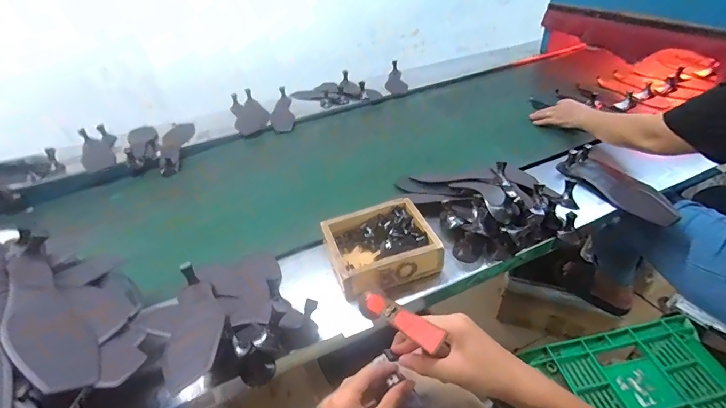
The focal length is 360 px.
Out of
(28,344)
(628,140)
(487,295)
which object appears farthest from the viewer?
(487,295)

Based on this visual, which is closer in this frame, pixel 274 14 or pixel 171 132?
pixel 171 132

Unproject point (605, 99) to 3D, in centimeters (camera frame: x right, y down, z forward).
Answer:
(72.8, -31.5, 109.2)

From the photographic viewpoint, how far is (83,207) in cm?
98.7

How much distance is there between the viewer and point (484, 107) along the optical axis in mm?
1155

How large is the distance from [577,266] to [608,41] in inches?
29.84

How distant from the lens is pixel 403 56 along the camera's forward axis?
2.115m

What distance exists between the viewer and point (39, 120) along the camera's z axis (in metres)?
1.721

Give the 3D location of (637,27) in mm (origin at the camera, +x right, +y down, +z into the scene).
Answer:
(830, -534, 1102)

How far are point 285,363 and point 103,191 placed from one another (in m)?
0.809

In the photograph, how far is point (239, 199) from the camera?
1.182 metres

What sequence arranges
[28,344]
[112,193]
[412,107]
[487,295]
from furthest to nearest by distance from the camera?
[487,295]
[412,107]
[112,193]
[28,344]

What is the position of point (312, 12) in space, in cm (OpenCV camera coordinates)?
(-27.3, -102.7, 194.6)

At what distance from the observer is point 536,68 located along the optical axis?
4.203 feet

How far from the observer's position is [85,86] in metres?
1.741

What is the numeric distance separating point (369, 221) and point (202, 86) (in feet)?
5.321

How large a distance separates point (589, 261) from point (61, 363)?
128.6 centimetres

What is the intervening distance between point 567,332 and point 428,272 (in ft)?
3.109

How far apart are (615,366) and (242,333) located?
70.5 cm

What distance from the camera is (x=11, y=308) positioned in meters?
0.439

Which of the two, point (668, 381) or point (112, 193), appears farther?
point (112, 193)

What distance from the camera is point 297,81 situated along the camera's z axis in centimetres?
197.9

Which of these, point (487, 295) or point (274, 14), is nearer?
point (487, 295)
